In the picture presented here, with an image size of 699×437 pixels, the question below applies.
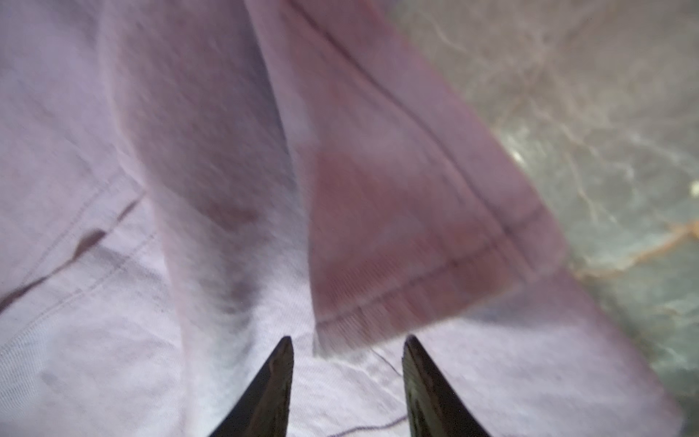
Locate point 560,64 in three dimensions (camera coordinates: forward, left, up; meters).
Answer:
(0.067, -0.059, 0.038)

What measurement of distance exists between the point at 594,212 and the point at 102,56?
0.174 metres

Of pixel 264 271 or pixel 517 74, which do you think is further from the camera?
pixel 264 271

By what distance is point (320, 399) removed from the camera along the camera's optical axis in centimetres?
15.6

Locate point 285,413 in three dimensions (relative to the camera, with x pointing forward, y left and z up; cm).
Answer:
(8.6, 2.1, -6.6)

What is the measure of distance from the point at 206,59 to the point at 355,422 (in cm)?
19.8

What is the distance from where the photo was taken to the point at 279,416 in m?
0.080

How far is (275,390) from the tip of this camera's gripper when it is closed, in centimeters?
3.0

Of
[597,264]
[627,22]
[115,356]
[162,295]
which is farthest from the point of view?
[115,356]

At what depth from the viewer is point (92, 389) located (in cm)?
18.9

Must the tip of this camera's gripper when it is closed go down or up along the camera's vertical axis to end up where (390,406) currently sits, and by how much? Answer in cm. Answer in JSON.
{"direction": "down", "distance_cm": 5.7}

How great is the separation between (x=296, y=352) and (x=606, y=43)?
0.550ft

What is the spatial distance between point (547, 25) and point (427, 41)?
0.099 ft

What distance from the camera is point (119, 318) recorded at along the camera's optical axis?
14.4 centimetres

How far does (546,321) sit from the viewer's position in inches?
3.89

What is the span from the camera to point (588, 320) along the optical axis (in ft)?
0.315

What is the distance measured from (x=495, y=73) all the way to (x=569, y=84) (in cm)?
2.0

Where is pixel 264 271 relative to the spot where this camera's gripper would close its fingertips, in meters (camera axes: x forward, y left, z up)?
(0.022, 0.037, 0.024)

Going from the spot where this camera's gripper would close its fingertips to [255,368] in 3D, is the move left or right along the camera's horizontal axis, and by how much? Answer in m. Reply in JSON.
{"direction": "left", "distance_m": 0.053}

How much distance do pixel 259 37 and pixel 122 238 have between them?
0.112 metres

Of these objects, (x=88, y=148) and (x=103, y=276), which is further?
(x=103, y=276)

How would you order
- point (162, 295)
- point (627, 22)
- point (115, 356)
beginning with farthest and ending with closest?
1. point (115, 356)
2. point (162, 295)
3. point (627, 22)

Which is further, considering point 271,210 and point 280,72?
point 271,210

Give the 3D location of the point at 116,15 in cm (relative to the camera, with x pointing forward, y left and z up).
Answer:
(7.9, 7.4, 5.9)

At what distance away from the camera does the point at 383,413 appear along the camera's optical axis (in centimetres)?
14.9

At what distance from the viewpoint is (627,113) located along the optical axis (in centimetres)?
6.9

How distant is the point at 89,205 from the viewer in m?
0.116
